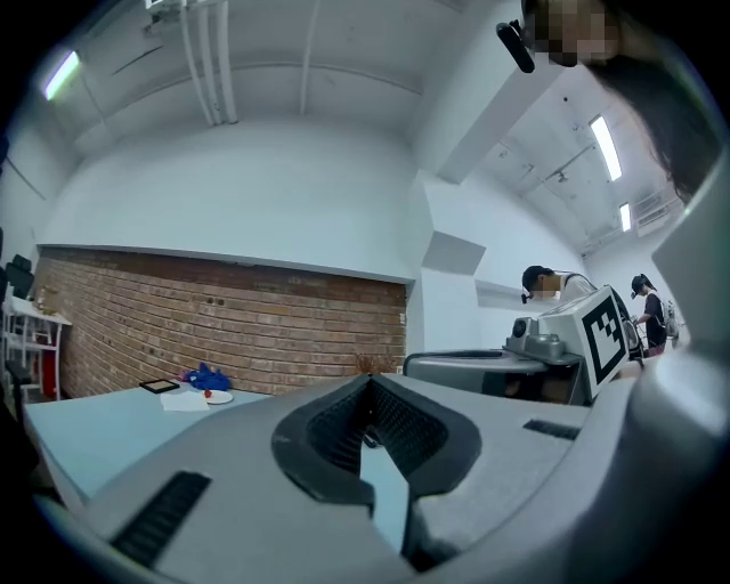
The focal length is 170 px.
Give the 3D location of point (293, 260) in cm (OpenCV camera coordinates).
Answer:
(-35.6, -15.0, 80.1)

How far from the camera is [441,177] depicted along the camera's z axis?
1016 mm

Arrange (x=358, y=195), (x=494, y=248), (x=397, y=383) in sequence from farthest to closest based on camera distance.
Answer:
(x=494, y=248) > (x=358, y=195) > (x=397, y=383)

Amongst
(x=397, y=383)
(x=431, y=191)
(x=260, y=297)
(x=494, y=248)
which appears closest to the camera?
(x=397, y=383)

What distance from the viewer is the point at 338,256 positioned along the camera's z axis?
870 millimetres

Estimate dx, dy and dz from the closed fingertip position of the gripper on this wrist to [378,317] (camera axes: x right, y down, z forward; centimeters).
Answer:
(5.9, 10.0, 87.4)

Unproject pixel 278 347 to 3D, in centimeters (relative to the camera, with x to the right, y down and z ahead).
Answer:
(-44.5, 28.6, 79.8)

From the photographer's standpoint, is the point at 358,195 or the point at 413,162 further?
the point at 413,162

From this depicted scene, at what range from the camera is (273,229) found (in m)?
0.812

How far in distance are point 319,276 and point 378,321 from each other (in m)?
0.418

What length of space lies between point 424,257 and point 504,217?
147.3 cm

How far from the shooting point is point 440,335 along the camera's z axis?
83.7 cm

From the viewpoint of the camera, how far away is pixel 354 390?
0.301 feet

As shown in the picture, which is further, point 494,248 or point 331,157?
point 494,248

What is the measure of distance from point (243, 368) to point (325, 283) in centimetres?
63.1

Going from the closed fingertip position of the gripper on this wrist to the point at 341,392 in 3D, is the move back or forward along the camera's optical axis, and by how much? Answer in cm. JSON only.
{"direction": "back", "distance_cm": 2.3}

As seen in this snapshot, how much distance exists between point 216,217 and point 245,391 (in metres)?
0.947

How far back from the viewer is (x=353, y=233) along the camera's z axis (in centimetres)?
93.2

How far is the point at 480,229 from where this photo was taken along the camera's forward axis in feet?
3.108

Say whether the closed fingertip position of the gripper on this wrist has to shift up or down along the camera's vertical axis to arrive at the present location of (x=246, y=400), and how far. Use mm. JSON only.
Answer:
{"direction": "down", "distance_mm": 424}

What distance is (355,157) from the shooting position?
3.678 ft

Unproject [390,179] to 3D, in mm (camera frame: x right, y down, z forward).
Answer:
(180, -831, 1145)

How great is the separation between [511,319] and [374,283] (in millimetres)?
1339

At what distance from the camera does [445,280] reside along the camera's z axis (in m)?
0.943

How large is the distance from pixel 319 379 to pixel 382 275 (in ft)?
2.092

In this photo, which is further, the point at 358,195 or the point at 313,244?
the point at 358,195

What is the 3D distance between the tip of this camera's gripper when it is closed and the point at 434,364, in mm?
42
